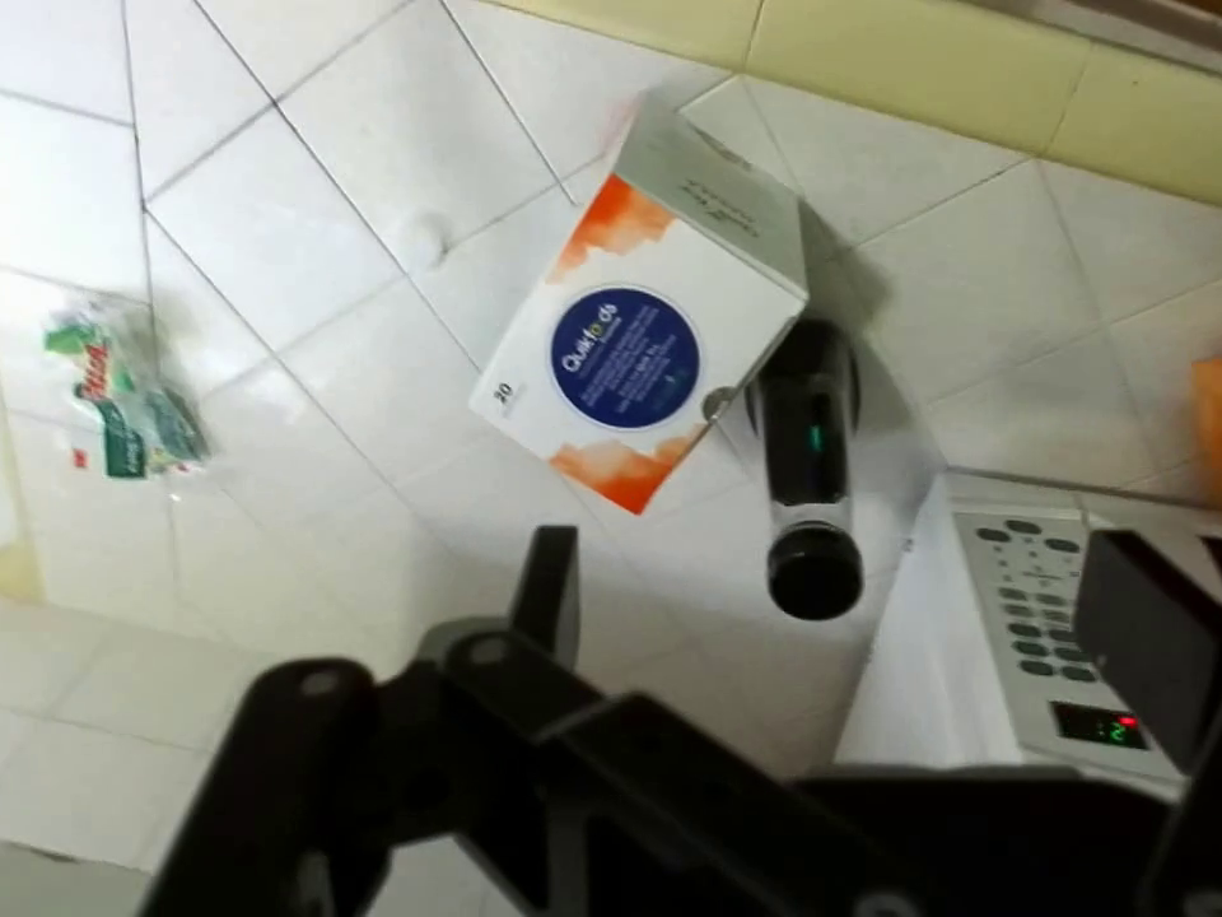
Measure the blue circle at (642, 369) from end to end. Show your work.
Actual size ≈ 6.4 cm
Edges: (563, 317), (687, 399)
Size in the image = sqrt((687 - 563)^2 + (399 - 317)^2) = 149 px
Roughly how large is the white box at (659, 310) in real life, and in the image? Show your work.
Actual size ≈ 17.5 cm
Edges: (563, 473), (747, 163)
Size in the image = sqrt((747 - 563)^2 + (473 - 163)^2) = 360 px
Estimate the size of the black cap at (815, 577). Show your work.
Actual size ≈ 4.0 cm
Edges: (815, 525), (815, 619)
Size in the image = 619 - 525 = 94 px
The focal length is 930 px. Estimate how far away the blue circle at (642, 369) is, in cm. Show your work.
Depth = focal length * actual size / size in the image = 930 * 6.4 / 149 = 39.9 cm
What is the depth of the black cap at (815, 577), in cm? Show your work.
Depth = focal length * actual size / size in the image = 930 * 4.0 / 94 = 39.6 cm
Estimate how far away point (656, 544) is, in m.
0.63
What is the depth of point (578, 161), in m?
0.49
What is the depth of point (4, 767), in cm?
64.0
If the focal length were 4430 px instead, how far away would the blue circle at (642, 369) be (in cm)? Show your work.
Depth = focal length * actual size / size in the image = 4430 * 6.4 / 149 = 190.3 cm
